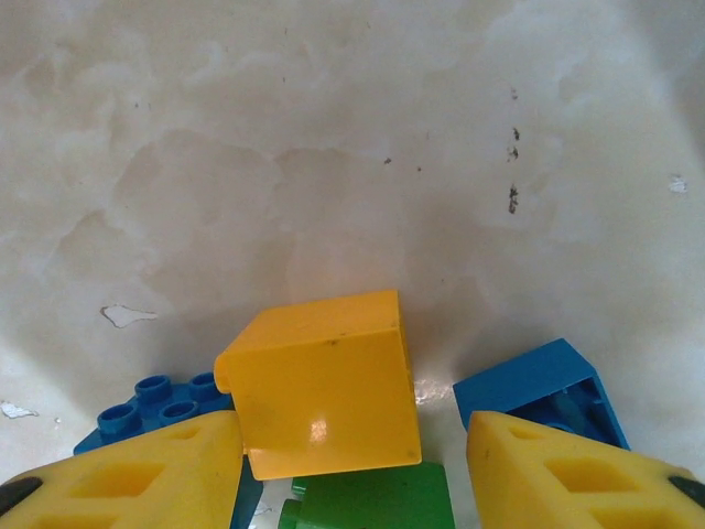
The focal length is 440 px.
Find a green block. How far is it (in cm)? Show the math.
Location: (402, 496)
Edge pixels: (299, 495), (448, 495)
Span in pixels = 448 - 299 = 149 px
True span ≈ 4.0 cm
Distance from the camera = focal length * true span / span in pixels = 440 * 4.0 / 149 = 11.8 cm
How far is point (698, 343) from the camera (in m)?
0.114
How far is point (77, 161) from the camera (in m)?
0.118
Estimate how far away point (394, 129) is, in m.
0.109
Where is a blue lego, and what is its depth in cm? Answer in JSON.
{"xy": [549, 386], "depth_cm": 9.8}
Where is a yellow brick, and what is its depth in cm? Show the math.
Location: (316, 374)
Edge pixels: (234, 402), (410, 375)
Span in pixels = sqrt((410 - 234)^2 + (402 - 375)^2) = 178 px
True span ≈ 3.8 cm
Distance from the camera = focal length * true span / span in pixels = 440 * 3.8 / 178 = 9.4 cm
